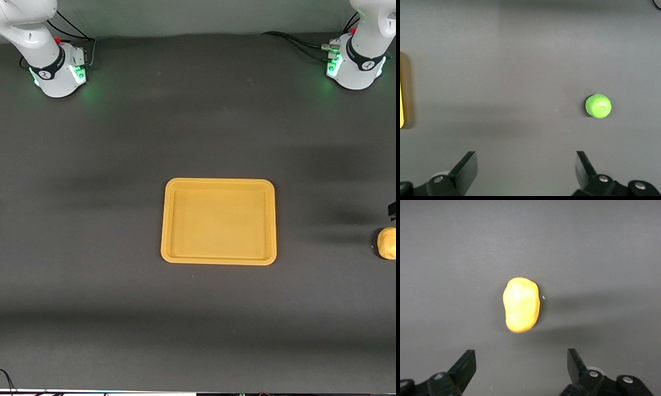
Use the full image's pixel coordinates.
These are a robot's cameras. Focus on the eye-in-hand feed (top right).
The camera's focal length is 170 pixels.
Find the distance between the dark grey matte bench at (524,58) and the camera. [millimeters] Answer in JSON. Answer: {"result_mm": 534}
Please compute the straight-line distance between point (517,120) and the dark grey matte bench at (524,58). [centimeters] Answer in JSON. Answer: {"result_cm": 20.8}
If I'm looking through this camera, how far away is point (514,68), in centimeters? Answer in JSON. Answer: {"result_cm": 53.9}
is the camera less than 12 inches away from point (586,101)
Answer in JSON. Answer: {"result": false}
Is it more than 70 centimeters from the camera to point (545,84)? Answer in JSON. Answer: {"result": false}
